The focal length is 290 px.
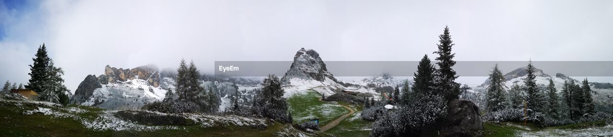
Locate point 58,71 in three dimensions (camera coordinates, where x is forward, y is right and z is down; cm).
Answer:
(6356, -5395, 73)

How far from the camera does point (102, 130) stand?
80.2 feet

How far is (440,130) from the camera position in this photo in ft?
118

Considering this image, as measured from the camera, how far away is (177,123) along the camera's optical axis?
100 feet

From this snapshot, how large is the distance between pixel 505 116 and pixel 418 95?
15.1 metres

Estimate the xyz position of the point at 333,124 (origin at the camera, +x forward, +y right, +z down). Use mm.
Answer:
(76438, 6958, 14543)

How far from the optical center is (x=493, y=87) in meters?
64.2

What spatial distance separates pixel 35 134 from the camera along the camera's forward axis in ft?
65.5

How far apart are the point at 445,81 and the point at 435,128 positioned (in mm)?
9410

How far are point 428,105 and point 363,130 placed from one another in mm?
25580

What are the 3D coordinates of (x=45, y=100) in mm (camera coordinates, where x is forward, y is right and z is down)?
(59750, -53359, 6468)

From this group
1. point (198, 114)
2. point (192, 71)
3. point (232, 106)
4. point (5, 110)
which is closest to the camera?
point (5, 110)

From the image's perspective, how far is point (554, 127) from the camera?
1590 inches

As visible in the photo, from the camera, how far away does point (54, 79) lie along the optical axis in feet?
203

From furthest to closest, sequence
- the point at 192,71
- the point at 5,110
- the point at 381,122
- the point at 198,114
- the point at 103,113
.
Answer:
1. the point at 192,71
2. the point at 381,122
3. the point at 198,114
4. the point at 103,113
5. the point at 5,110

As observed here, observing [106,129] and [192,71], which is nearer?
[106,129]

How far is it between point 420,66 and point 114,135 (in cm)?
5473

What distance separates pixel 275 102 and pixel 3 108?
4358 centimetres

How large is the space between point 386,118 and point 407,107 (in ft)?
12.3

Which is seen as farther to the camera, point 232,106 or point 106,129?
point 232,106

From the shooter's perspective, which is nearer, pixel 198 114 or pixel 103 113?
pixel 103 113

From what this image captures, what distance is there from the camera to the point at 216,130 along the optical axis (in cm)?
3225

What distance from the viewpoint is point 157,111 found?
32.0 m
